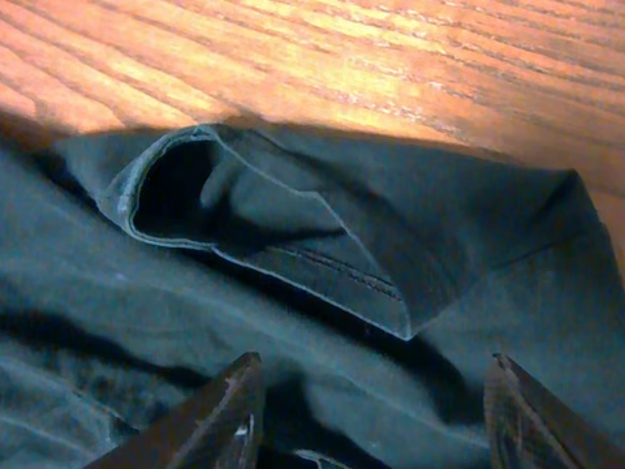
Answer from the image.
[request] From the jaws, how far left or right is the garment at pixel x=429, y=292 (cm)? Return JSON. Positive means left.
[reply] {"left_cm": -1.9}
[request] How far is the garment at pixel x=429, y=292 from me, looking through this camera (cm)? Return JSON.
[reply] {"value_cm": 14.9}
